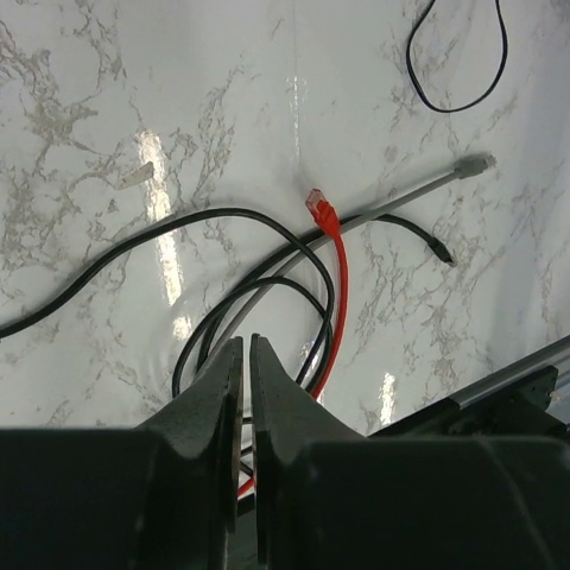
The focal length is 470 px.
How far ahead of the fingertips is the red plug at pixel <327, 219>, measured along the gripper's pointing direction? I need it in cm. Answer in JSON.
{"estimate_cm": 15}
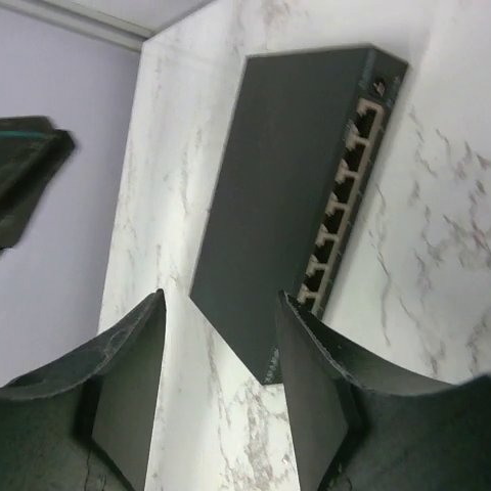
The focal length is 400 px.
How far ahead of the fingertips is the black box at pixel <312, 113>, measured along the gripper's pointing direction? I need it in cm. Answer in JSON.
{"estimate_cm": 8}
